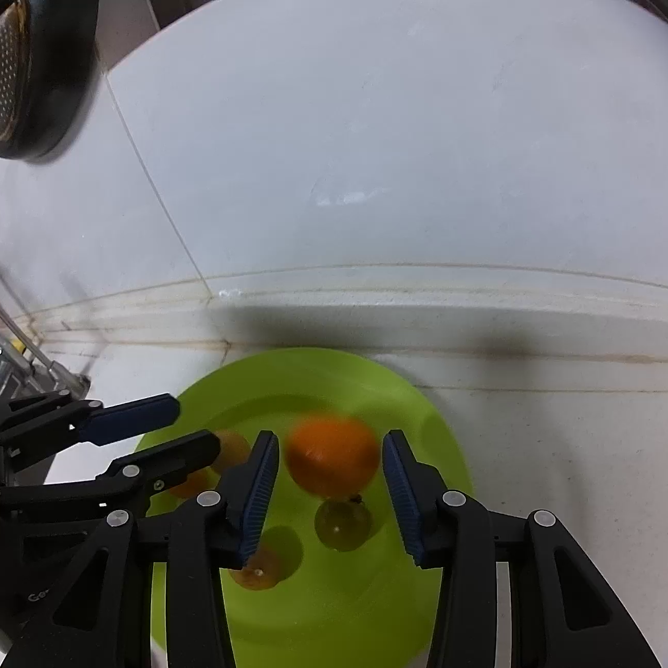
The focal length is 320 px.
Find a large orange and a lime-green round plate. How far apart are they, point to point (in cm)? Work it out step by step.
Large orange: pixel (332, 453), depth ≈ 10.0 cm
Lime-green round plate: pixel (361, 608), depth ≈ 11.3 cm
Gap across the image ≈ 8.8 cm
Depth gap = 11.3 - 10.0 = 1.3 cm
Total distance = √(gap across the image² + depth gap²) = √(8.8² + 1.3²) = 8.9 cm
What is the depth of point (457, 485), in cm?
13.4
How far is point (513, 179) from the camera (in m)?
0.121
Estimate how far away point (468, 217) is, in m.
0.146
